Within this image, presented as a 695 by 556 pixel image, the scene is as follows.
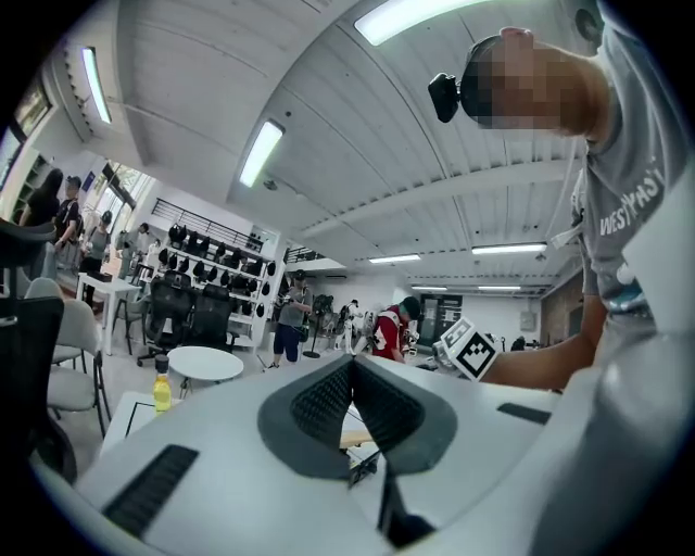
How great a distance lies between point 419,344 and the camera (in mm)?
4953

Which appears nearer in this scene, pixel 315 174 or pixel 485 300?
pixel 315 174

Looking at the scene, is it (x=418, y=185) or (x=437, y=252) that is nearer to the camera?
(x=418, y=185)

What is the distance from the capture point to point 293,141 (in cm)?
152.6

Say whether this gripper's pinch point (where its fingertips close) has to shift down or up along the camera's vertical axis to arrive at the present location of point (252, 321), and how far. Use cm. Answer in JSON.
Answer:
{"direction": "down", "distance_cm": 83.3}

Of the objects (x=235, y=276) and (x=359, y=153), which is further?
(x=235, y=276)

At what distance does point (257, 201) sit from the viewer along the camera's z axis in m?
2.858

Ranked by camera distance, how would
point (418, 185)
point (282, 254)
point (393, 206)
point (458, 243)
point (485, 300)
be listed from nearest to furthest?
point (418, 185), point (393, 206), point (458, 243), point (282, 254), point (485, 300)

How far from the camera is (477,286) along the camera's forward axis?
13.413 ft

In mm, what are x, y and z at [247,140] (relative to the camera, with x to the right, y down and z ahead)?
(-1193, -1587, 1367)

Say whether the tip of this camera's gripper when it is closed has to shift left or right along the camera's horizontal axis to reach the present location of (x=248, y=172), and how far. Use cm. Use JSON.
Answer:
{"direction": "left", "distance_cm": 125.3}

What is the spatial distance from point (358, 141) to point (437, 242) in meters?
2.516

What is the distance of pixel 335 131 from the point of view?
4.505 feet

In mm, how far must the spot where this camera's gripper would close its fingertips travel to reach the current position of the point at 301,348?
3951

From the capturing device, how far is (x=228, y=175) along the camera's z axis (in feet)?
6.765

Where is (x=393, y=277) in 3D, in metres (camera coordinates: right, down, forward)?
(1.265, -0.020, 4.737)

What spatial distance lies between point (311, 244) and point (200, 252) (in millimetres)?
2518

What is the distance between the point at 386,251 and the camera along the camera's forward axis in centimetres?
410.6

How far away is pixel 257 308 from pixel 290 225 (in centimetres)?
211.3

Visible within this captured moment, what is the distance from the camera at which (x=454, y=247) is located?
10.345ft

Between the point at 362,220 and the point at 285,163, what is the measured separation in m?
1.657

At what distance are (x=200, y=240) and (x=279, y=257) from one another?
1637mm

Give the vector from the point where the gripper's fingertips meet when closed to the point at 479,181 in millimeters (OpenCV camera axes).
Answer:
(1411, -1118, 1269)

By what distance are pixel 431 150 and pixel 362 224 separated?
1.895m

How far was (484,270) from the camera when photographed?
375.2cm

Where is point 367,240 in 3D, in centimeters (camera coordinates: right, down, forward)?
(37.9, -84.6, 361.0)

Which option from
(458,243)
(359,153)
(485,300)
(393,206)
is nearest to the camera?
(359,153)
